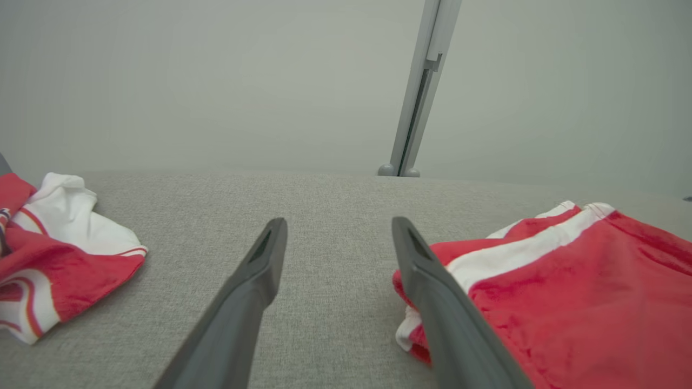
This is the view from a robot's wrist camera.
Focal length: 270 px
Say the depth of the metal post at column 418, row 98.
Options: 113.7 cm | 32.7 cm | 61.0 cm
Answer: 61.0 cm
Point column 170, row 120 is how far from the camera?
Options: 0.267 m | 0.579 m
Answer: 0.579 m
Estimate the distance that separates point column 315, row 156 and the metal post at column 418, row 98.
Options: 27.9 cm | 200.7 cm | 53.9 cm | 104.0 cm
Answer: 27.9 cm
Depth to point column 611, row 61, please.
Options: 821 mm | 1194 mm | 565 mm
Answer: 565 mm
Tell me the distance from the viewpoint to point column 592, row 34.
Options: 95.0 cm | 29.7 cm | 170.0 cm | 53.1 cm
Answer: 53.1 cm
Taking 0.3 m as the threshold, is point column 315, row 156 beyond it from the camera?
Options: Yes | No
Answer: Yes
